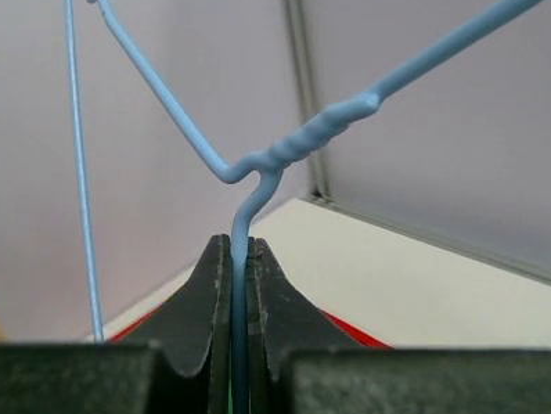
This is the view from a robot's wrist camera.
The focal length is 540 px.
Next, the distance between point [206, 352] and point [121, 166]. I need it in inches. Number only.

29.3

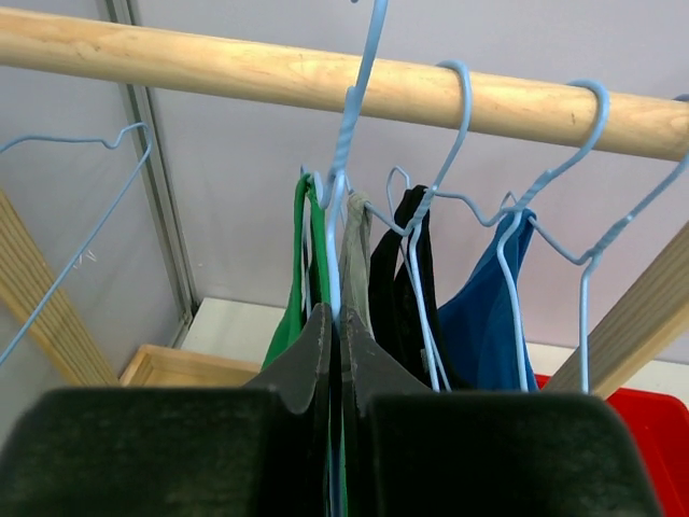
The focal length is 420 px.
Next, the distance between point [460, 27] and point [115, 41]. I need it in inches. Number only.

15.3

